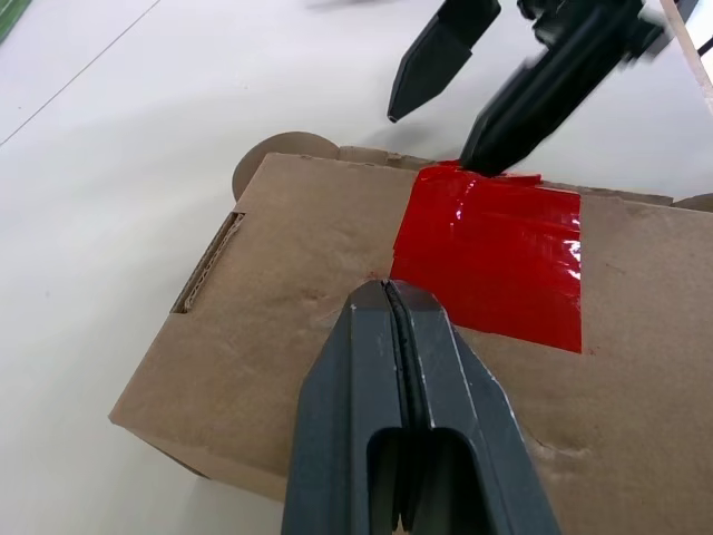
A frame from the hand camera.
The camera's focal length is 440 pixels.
Q1. Can you tell me which is farther away, pixel (324, 359) or pixel (193, 359)? Format: JSON
A1. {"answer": "pixel (193, 359)"}

Q2. Under 0.03 m from the camera, pixel (476, 386)? Format: JSON
A2. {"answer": false}

Q3. What is the distance between the camera and pixel (576, 303)? Answer in metres. Format: JSON
A3. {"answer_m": 0.104}

